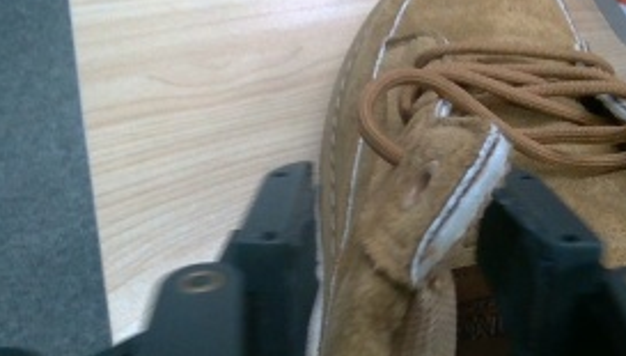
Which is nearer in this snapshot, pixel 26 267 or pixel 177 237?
pixel 177 237

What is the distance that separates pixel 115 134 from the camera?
240mm

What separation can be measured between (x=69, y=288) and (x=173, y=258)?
72.6 cm

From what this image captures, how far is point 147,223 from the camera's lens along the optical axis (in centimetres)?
22.1

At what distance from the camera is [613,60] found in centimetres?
26.0

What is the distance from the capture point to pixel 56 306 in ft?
2.715

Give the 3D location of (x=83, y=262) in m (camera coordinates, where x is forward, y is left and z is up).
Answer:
(0.858, 0.378, -0.142)

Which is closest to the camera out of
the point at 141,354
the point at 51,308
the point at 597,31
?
the point at 141,354

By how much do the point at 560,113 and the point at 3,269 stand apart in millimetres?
933

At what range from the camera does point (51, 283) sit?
0.844 metres

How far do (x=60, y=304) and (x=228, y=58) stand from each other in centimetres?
72.5

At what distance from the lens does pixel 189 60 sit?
25.8 cm

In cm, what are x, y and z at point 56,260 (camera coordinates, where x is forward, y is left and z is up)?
(86.0, 42.3, -13.8)

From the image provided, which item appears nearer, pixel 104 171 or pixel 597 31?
pixel 104 171

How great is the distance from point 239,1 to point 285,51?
4.1cm

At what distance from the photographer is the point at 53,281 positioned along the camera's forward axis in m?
0.846

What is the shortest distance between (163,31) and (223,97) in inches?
2.02

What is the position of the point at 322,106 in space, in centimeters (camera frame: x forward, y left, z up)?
(24.5, -0.5, 3.4)

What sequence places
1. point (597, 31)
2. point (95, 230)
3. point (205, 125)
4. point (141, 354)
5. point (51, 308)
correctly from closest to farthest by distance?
point (141, 354) < point (205, 125) < point (597, 31) < point (51, 308) < point (95, 230)

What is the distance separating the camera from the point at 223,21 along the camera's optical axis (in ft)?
0.882

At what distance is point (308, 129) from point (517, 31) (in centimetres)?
10.4

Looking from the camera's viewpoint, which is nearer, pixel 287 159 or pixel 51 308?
pixel 287 159

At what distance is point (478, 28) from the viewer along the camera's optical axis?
178mm
